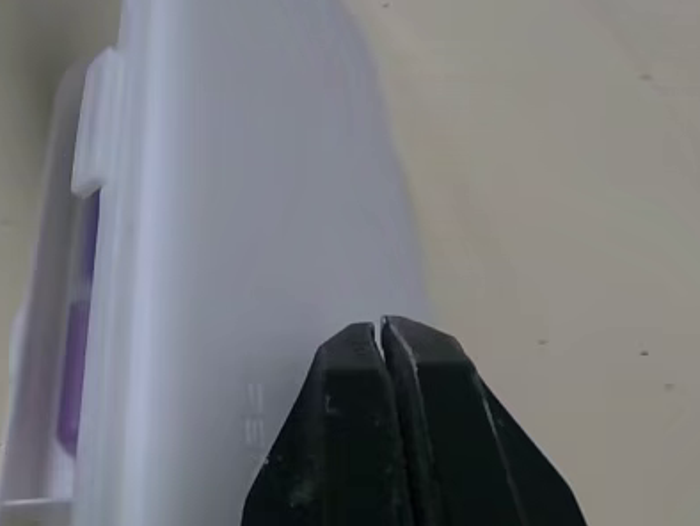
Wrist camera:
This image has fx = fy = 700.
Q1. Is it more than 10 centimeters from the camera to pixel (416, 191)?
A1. Yes.

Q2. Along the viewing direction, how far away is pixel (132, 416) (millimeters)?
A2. 80

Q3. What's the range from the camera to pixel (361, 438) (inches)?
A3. 2.6

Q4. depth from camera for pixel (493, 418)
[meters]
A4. 0.069

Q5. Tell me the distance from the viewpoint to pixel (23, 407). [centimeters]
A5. 16.0

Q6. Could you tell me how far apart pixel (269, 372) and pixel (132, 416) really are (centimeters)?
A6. 2.1

